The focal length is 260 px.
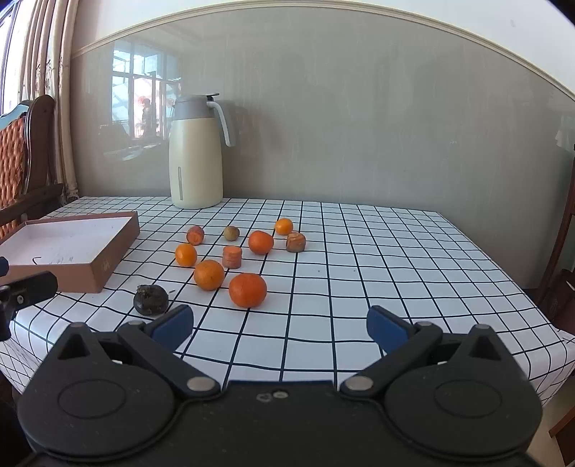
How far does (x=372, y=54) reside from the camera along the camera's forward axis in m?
0.530

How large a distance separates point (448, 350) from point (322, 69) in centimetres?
68.6

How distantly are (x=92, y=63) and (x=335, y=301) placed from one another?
3.343 feet

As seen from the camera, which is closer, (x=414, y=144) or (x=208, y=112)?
(x=208, y=112)

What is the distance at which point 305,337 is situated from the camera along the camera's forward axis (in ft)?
0.858

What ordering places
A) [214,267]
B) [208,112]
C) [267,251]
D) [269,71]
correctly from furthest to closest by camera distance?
[269,71] → [208,112] → [267,251] → [214,267]

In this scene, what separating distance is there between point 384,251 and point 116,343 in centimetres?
43.6

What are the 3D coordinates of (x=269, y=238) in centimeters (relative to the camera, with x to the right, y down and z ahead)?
(-1.8, -1.0, 41.2)

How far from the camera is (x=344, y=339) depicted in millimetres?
257

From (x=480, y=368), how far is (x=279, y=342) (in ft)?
0.716

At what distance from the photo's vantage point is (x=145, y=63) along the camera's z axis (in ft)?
1.923

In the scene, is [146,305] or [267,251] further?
[267,251]

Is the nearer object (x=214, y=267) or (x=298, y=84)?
(x=214, y=267)

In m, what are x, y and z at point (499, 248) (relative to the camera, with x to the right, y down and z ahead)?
(0.742, 0.010, 0.690)

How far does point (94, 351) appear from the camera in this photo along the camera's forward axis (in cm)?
6.0

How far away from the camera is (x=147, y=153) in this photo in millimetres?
705

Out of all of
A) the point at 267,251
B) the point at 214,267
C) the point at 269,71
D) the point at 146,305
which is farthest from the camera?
the point at 269,71

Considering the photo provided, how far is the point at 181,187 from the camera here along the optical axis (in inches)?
23.06

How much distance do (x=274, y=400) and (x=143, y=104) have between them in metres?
0.847

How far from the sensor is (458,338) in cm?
7.6

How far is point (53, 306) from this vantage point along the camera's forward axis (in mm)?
261

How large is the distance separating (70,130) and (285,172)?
2.642 ft

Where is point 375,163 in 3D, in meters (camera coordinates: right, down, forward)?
(0.247, -0.213, 0.649)
